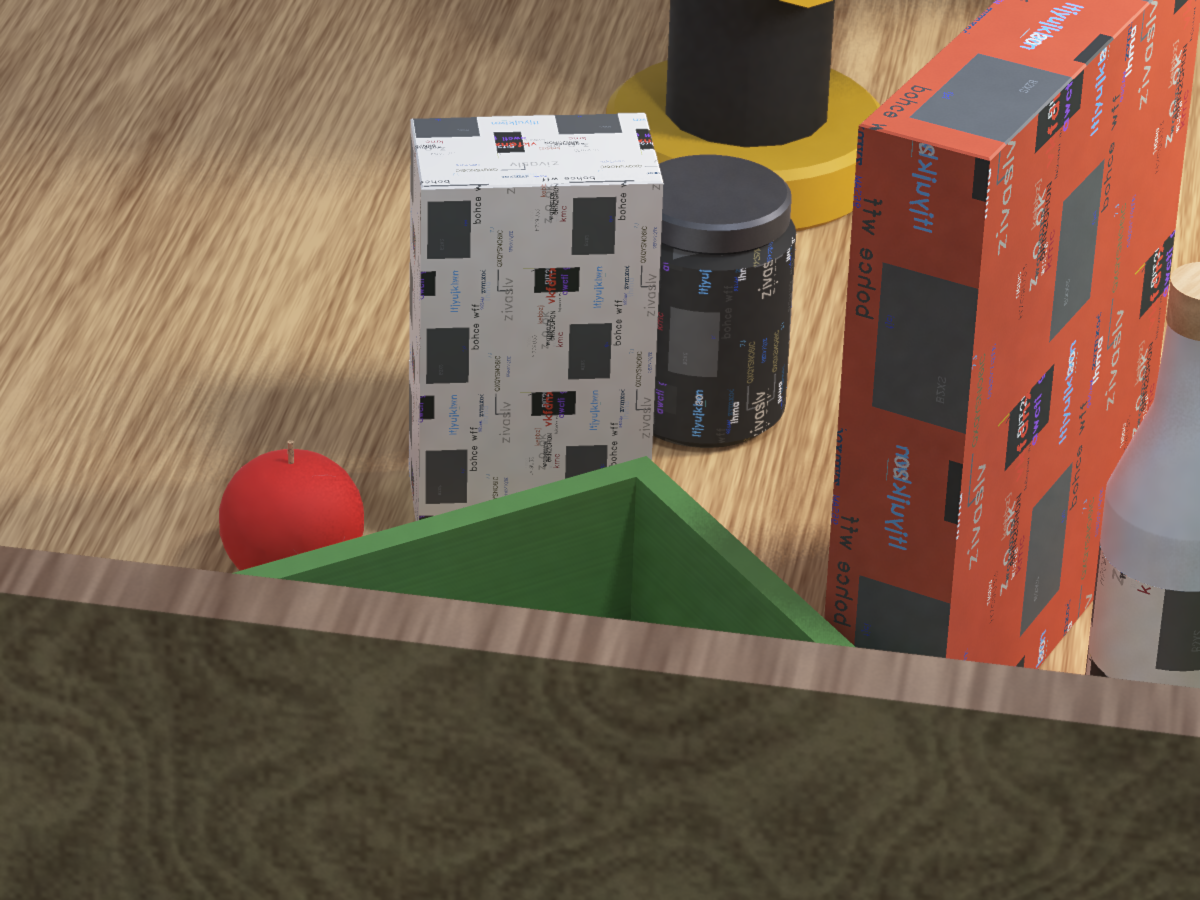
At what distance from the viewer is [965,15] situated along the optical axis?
221.7 centimetres

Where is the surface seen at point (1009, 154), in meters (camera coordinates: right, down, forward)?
(0.148, -0.107, 1.478)

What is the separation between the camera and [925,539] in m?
1.55

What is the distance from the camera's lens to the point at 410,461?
1.79m

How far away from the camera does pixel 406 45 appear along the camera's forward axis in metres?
2.17

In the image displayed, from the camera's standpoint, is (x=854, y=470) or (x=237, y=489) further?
(x=237, y=489)

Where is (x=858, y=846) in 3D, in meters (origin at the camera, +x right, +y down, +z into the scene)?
(0.063, 0.096, 0.992)

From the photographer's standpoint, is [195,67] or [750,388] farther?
[195,67]

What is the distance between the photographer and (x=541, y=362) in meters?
1.71

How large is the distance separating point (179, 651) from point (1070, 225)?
64.8 cm

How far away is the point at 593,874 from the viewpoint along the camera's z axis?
3.313 feet

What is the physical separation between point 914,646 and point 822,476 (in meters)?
0.24

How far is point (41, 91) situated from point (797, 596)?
26.57 inches

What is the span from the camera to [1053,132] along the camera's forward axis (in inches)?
59.64

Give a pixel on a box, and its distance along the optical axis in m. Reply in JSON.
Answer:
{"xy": [529, 301], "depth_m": 1.695}

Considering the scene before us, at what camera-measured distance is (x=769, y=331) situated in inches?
71.00

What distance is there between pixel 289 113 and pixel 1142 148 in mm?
608

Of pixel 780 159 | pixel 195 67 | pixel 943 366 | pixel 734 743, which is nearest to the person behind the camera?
pixel 734 743
